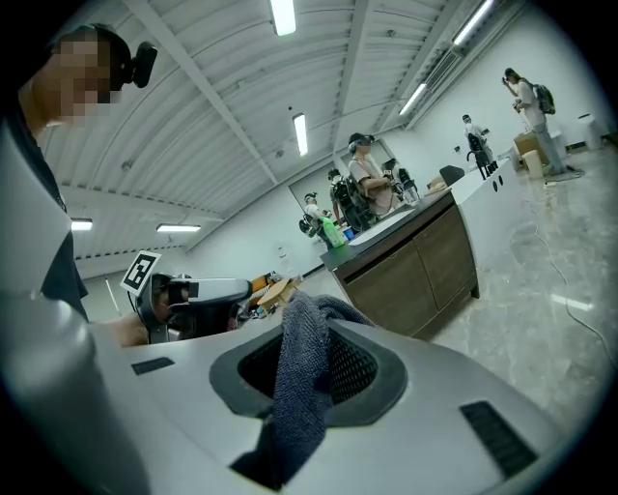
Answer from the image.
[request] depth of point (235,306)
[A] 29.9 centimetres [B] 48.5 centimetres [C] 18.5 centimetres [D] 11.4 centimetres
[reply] C
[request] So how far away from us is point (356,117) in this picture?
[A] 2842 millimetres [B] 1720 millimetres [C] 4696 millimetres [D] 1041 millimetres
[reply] A
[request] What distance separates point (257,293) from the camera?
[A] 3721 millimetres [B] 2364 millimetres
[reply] A
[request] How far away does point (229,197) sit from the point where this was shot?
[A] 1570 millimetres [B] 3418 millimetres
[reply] B
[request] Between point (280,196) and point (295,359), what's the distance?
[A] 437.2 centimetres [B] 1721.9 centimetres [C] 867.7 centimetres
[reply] A
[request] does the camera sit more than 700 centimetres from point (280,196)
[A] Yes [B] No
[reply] B
